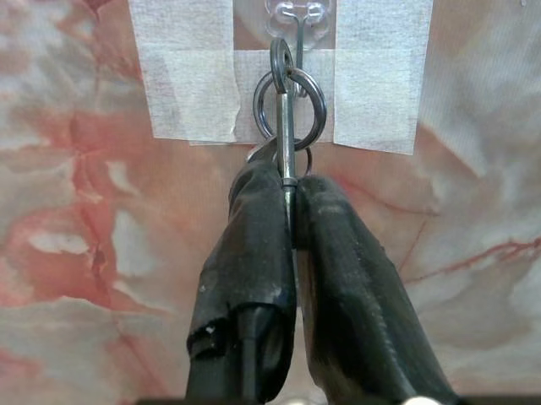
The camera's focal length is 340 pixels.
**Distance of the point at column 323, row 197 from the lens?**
7.7 cm

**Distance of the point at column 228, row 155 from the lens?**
13.4 cm

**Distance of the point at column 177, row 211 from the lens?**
14.5 cm

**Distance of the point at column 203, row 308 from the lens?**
6.1 cm

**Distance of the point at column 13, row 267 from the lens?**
15.3 cm

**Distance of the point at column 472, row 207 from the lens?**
14.5 cm

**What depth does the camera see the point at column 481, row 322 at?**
17.3 cm

